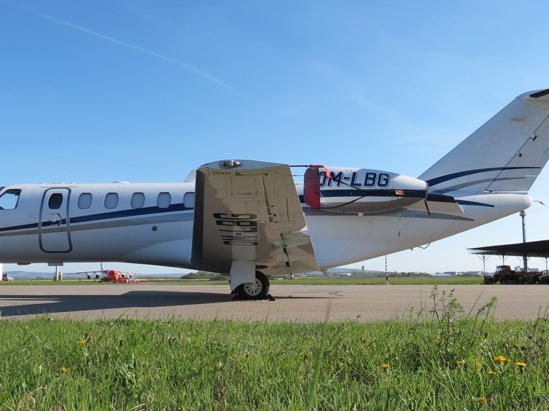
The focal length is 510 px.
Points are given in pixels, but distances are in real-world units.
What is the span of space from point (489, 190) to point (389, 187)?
3194 mm

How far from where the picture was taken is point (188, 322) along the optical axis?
5725mm

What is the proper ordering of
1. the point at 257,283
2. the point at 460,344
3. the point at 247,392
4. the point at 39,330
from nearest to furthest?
1. the point at 247,392
2. the point at 460,344
3. the point at 39,330
4. the point at 257,283

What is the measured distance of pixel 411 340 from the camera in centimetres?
381

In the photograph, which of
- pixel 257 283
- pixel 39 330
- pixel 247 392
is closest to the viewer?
pixel 247 392

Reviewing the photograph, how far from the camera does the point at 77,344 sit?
3812mm

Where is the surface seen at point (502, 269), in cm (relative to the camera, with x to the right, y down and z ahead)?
(1910, 542, 4310)

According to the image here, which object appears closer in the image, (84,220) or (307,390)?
(307,390)

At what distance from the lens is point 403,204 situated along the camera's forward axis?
12.6 metres

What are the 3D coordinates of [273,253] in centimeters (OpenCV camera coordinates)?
(-4, 117, 1233)

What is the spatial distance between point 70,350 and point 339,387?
210 centimetres

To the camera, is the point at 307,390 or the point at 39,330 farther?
the point at 39,330

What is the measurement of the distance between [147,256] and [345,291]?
27.1ft

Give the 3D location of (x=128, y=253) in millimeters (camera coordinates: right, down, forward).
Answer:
(-4007, 1332, 14065)

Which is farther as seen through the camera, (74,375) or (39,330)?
(39,330)

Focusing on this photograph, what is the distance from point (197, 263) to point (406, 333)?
9325mm

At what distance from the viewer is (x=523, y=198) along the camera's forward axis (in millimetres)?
13621

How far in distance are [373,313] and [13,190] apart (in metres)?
10.9

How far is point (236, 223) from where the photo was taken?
432 inches

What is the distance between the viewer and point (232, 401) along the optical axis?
8.06 feet

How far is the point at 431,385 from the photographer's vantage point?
2611 millimetres

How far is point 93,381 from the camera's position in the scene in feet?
9.28

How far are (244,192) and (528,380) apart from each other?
7689mm
